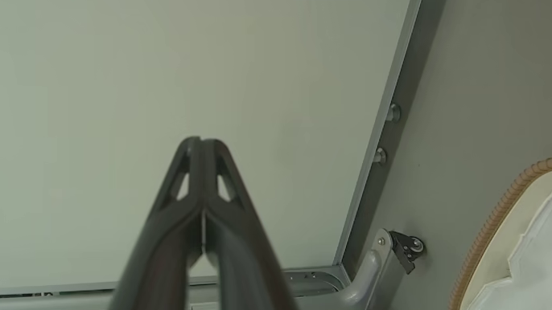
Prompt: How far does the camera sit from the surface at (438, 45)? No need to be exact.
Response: roughly 29 inches

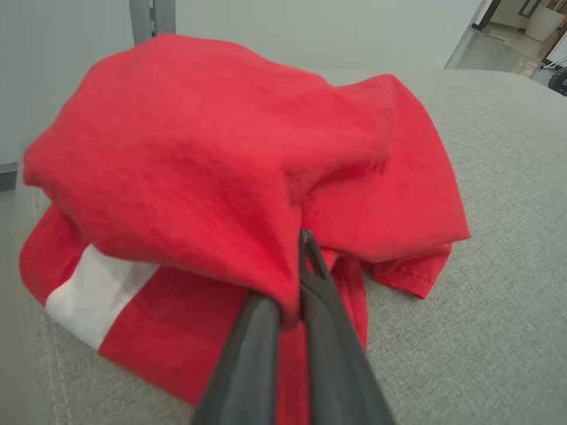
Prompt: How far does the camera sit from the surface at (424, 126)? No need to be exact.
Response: roughly 6 inches

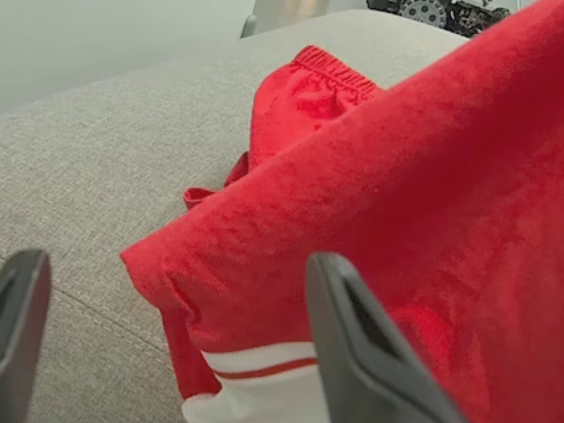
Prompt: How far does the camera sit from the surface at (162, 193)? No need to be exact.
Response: roughly 15 inches

